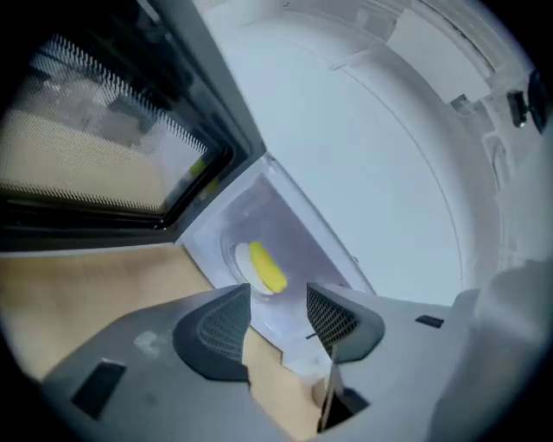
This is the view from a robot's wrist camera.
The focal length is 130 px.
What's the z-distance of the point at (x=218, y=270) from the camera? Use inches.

Estimated at 8.4 inches.

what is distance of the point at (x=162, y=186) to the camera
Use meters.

About 0.119 meters.

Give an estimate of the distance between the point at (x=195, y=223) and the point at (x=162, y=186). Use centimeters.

Close to 8.9 centimeters.

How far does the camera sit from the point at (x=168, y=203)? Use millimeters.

Around 143 millimeters.

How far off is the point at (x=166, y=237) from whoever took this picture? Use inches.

It's 6.9 inches away.

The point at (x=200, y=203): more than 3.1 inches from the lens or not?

yes

